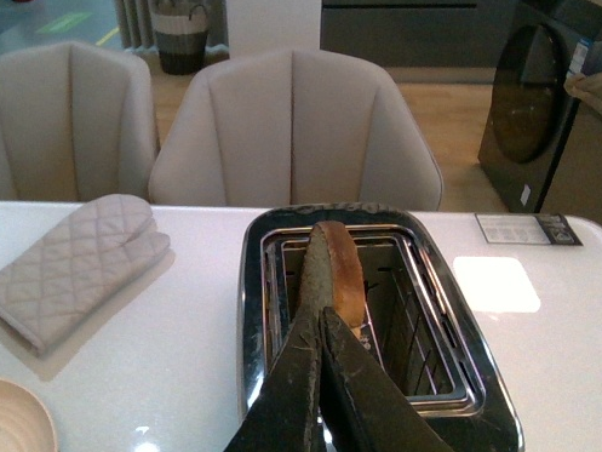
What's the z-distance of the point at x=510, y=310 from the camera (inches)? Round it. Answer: 23 inches
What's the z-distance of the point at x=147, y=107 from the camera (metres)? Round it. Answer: 0.84 metres
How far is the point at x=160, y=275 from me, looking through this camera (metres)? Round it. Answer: 0.62 metres
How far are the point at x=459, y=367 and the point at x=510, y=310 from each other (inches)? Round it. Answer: 13 inches
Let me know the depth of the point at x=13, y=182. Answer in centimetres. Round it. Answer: 95 centimetres
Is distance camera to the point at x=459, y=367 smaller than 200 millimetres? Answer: No
